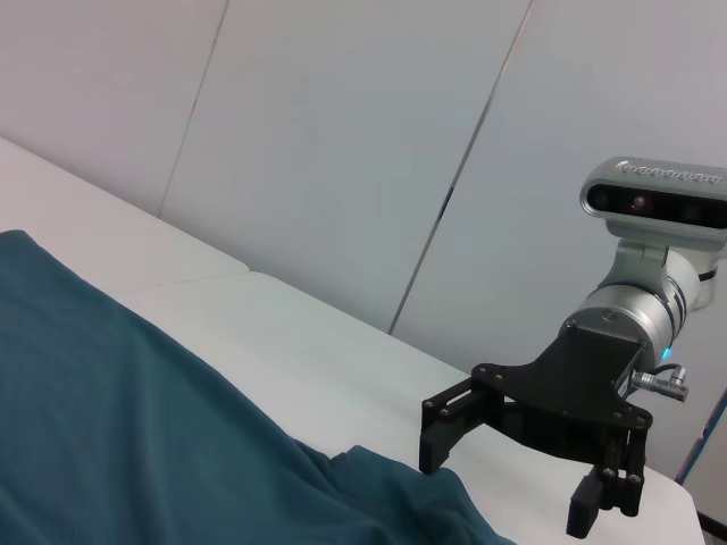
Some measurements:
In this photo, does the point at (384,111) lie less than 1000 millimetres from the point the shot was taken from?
yes
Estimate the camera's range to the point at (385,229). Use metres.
0.887 metres
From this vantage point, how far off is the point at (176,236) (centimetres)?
92.8 centimetres
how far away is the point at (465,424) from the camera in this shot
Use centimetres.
39.0 centimetres
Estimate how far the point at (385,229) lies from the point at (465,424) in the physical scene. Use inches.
20.4 inches
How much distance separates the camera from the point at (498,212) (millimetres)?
839 millimetres
